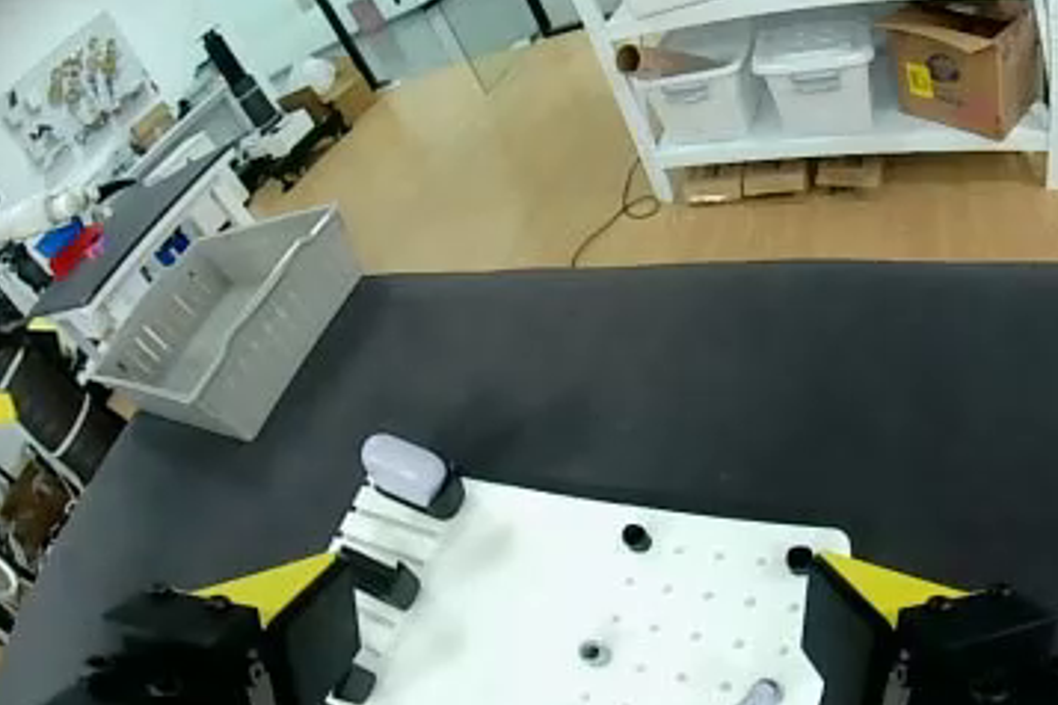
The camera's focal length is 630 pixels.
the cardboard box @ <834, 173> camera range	1.581 m
